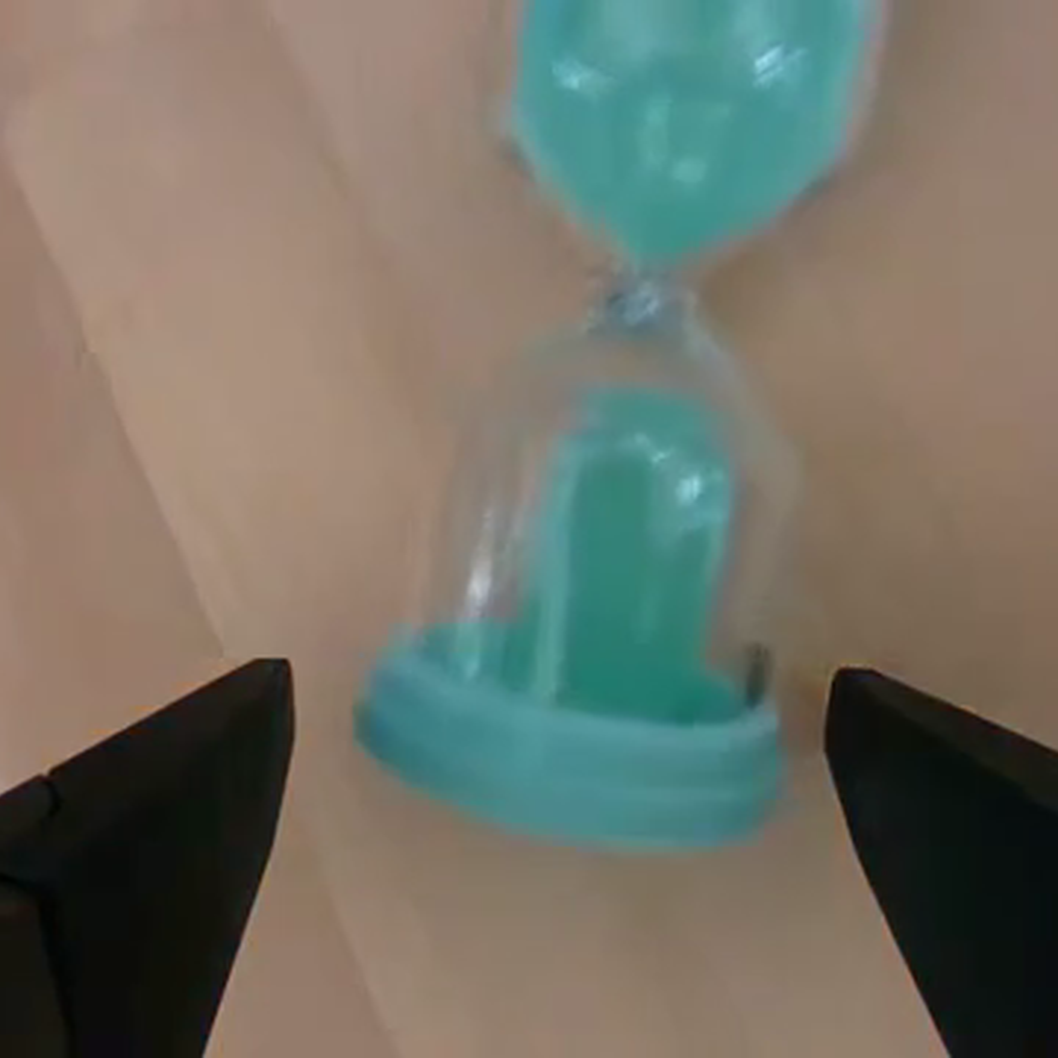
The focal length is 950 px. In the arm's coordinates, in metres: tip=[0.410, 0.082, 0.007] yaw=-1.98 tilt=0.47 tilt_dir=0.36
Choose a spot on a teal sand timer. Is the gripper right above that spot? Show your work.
Teal sand timer: pixel (621, 559)
Going straight down, the gripper lands at: (555, 704)
Offset right in the picture ~ 0.008 m
Offset up in the picture ~ 0.017 m
Picture right, in the arm's axes = (cos(yaw), sin(yaw)) = (cos(-1.98), sin(-1.98)) = (-0.398, -0.917)
Picture up, in the arm's axes = (-sin(yaw), cos(yaw)) = (0.917, -0.398)
Move = offset right * picture right + offset up * picture up = 0.008 * (-0.398, -0.917) + 0.017 * (0.917, -0.398) = (0.012, -0.014) m
New position = tip + move = (0.410, 0.082) + (0.012, -0.014) = (0.422, 0.068) m
Length of the move = sqrt(0.012**2 + (-0.014)**2) = 0.018 m
Lined up (within 0.02 m)? 0.018 < 0.02, so yes
